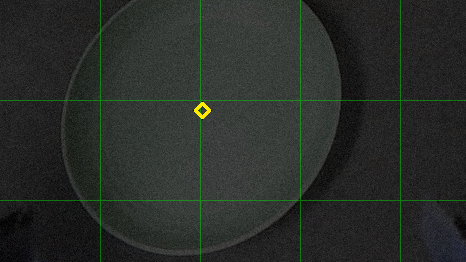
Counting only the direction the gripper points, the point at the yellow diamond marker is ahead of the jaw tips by 25cm.
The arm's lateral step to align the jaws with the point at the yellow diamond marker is 2cm to the left.
